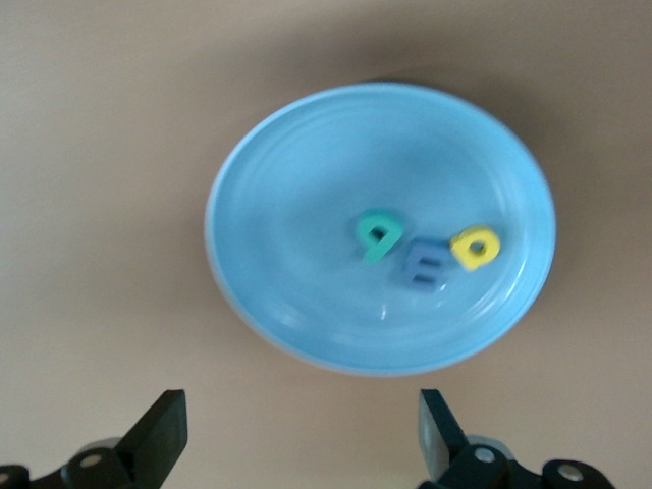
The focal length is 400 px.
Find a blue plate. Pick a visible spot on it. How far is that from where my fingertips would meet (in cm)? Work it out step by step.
Where the fingertips would meet: at (304, 398), depth: about 16.4 cm
Blue plate: at (305, 174), depth: about 22.5 cm
Forward = object depth - fingertip depth = 22.5 - 16.4 = 6.1 cm
Right of the fingertips: about -0.3 cm
Down from the fingertips: about -10.5 cm
Straight-line distance = sqrt(forward^2 + right^2 + down^2) = sqrt(6.1^2 + (-0.3)^2 + (-10.5)^2) = 12.1 cm
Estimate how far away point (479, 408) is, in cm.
32.3
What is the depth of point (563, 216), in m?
0.225
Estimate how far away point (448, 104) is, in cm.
18.0
